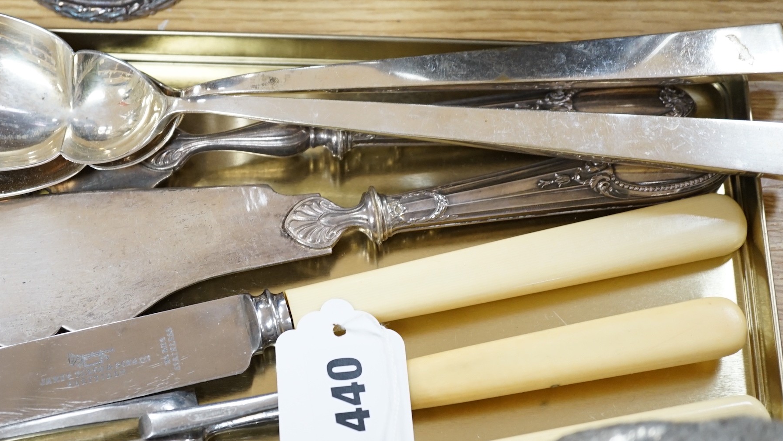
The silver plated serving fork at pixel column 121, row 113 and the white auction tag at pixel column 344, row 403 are 10.6 centimetres apart.
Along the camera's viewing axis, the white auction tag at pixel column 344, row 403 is 27.5 centimetres out.
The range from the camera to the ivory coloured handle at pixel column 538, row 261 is 28.3 centimetres.
